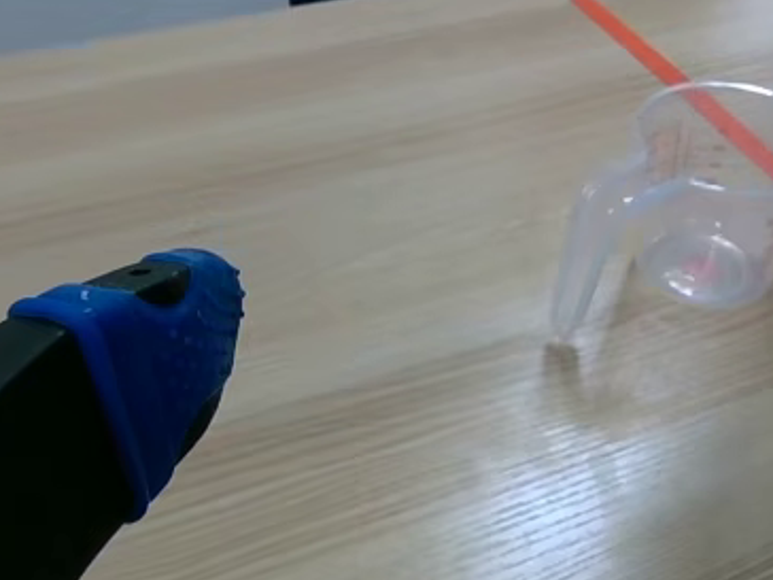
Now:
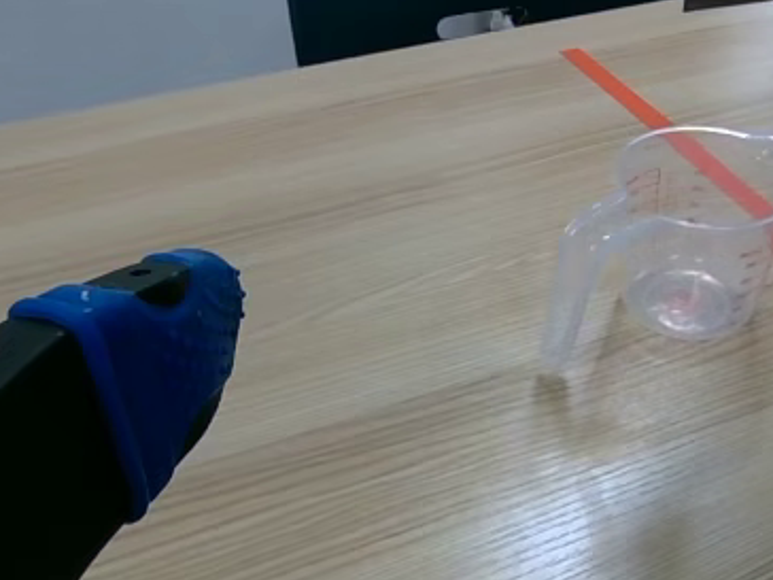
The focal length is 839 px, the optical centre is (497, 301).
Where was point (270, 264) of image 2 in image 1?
[264, 218]
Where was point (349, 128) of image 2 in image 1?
[346, 74]
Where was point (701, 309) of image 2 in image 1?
[718, 275]
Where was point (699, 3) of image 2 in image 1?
out of view
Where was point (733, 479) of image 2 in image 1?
[752, 458]
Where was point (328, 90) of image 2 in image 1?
[321, 32]
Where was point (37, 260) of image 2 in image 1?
[14, 208]
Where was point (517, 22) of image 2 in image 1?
out of view
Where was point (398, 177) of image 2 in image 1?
[398, 127]
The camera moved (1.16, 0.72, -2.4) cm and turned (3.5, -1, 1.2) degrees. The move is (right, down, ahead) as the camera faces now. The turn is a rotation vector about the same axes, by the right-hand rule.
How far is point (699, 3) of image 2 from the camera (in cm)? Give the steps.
Same point in image 1: out of view, so can't triangulate
Estimated depth ≈ 25.2 cm
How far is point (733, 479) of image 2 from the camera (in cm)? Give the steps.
Same point in image 1: (752, 458)
Lens distortion: small
With the camera's turn undone = (752, 458) rotated by (-3.5, 1, -1.2) degrees = (775, 507)
Disparity in x = 775 - 733 = 42 px
Pixels from centre = 775 - 497 = 278 px
Depth = (focal length × move right - pixels from centre × move ahead) / disparity = (839 × 1.16 - 278 × (-2.4)) / 42 = (973.24 - (-667.2)) / 42 = 1640.44 / 42 = 39.1 cm
